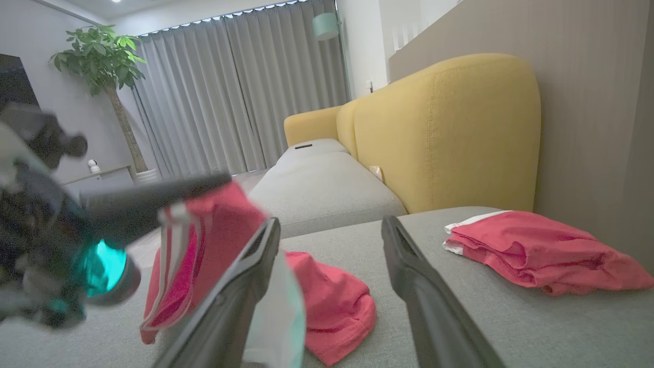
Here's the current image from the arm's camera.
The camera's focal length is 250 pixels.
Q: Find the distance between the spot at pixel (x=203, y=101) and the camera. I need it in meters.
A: About 3.628 meters.
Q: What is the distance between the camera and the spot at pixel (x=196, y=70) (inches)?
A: About 137.8 inches.
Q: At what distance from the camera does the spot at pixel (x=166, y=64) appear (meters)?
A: About 3.448 meters.
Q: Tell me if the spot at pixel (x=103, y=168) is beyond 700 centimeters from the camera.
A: No.
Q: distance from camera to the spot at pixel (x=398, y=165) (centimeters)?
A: About 80.4 centimeters.
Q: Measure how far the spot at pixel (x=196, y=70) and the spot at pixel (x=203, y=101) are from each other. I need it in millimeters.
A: About 413 millimeters.
